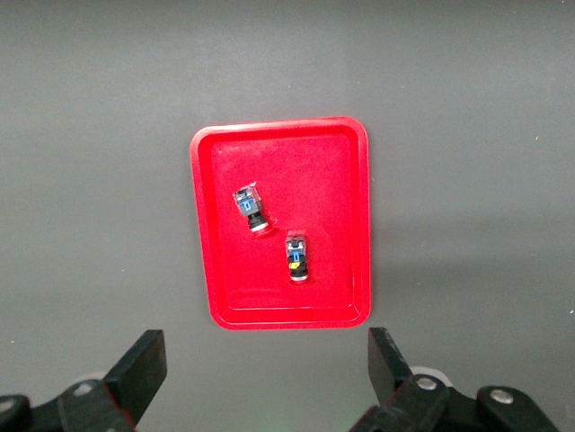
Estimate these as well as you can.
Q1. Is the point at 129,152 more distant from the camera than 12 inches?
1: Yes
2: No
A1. 1

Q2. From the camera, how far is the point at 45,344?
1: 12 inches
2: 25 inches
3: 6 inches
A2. 2

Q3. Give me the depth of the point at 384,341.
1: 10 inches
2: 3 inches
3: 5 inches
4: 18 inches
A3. 3

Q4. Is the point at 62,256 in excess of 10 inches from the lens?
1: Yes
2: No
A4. 1

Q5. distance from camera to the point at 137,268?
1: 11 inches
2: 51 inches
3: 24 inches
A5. 3

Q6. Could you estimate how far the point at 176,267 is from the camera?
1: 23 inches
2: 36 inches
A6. 1

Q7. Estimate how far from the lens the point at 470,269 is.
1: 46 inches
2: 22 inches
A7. 2

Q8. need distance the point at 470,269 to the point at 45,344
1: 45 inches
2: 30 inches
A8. 2

